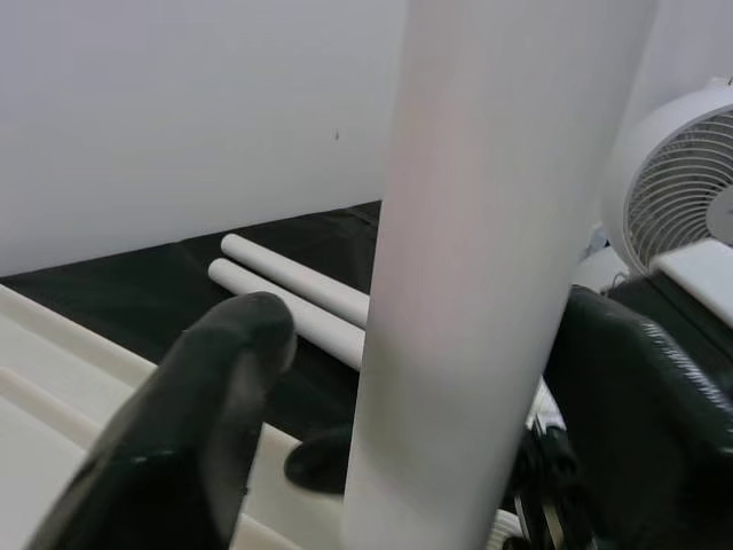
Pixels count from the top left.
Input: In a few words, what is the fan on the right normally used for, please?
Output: Moving air to cool people
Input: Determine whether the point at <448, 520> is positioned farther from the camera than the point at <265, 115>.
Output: No.
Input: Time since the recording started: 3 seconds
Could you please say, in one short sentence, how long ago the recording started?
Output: The recording started 3 seconds ago.
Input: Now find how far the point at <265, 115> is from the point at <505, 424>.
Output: 0.499 m.
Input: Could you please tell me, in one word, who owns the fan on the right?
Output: Unknown
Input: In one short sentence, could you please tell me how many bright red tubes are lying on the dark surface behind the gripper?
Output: The two tubes lying there are white, not bright red.
